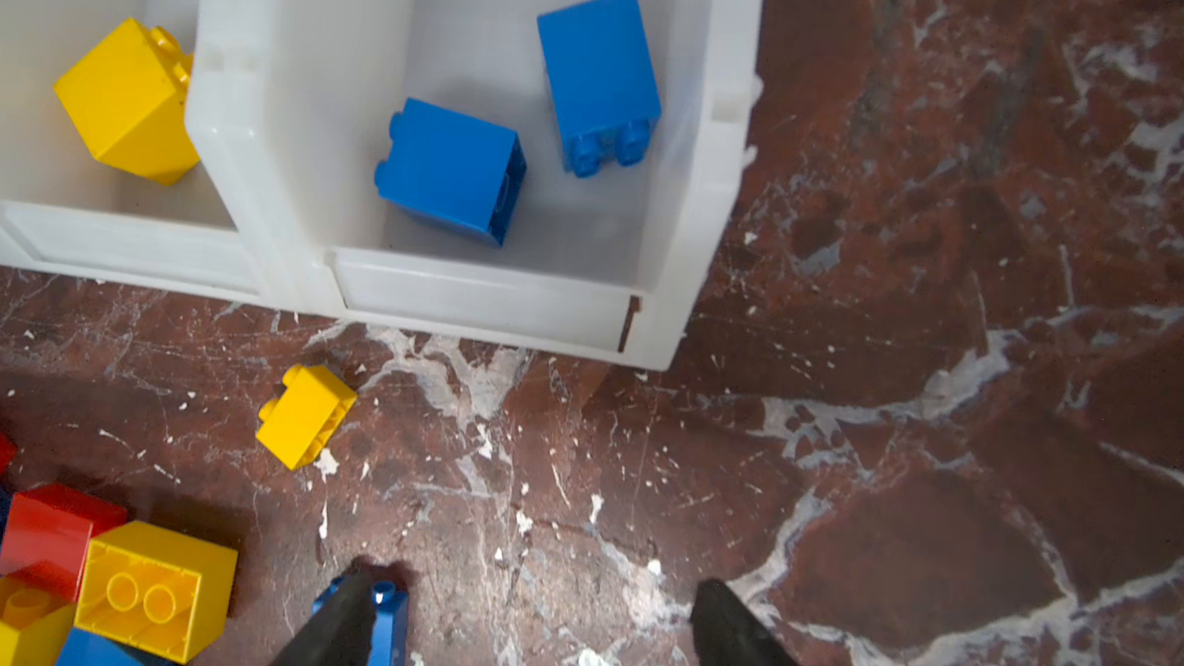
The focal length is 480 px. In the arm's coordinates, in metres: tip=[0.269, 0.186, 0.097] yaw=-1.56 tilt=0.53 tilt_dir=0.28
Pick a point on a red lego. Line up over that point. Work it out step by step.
Red lego: at (54, 525)
Where the gripper would land: (559, 475)
Error right in the picture ≈ -0.203 m
Error up in the picture ≈ -0.021 m
Picture right, in the arm's axes = (cos(yaw), sin(yaw)) = (cos(-1.56), sin(-1.56)) = (0.011, -1.000)
Picture up, in the arm's axes = (-sin(yaw), cos(yaw)) = (1.000, 0.011)
Move = error right × picture right + error up × picture up = -0.203 × (0.011, -1.000) + (-0.021) × (1.000, 0.011) = (-0.023, 0.203) m
Target = tip + move = (0.269, 0.186) + (-0.023, 0.203) = (0.246, 0.389) m
Length of the move = √((-0.023)² + 0.203²) = 0.204 m
Already lined up (within 0.02 m)? 0.204 ≥ 0.02, so no
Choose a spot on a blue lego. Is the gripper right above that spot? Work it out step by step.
Blue lego: at (608, 108)
Where the gripper would land: (559, 475)
Error right in the picture ≈ 0.019 m
Error up in the picture ≈ 0.116 m
Picture right, in the arm's axes = (cos(yaw), sin(yaw)) = (cos(-1.56), sin(-1.56)) = (0.011, -1.000)
Picture up, in the arm's axes = (-sin(yaw), cos(yaw)) = (1.000, 0.011)
Move = error right × picture right + error up × picture up = 0.019 × (0.011, -1.000) + 0.116 × (1.000, 0.011) = (0.116, -0.018) m
Target = tip + move = (0.269, 0.186) + (0.116, -0.018) = (0.385, 0.168) m
Length of the move = √(0.116² + (-0.018)²) = 0.117 m
Lined up (within 0.02 m)? 0.117 ≥ 0.02, so no
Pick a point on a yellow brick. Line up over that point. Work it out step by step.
Yellow brick: at (158, 576)
Where the gripper would land: (559, 475)
Error right in the picture ≈ -0.150 m
Error up in the picture ≈ -0.034 m
Picture right, in the arm's axes = (cos(yaw), sin(yaw)) = (cos(-1.56), sin(-1.56)) = (0.011, -1.000)
Picture up, in the arm's axes = (-sin(yaw), cos(yaw)) = (1.000, 0.011)
Move = error right × picture right + error up × picture up = -0.150 × (0.011, -1.000) + (-0.034) × (1.000, 0.011) = (-0.036, 0.150) m
Target = tip + move = (0.269, 0.186) + (-0.036, 0.150) = (0.233, 0.336) m
Length of the move = √((-0.036)² + 0.150²) = 0.154 m
Already lined up (within 0.02 m)? 0.154 ≥ 0.02, so no
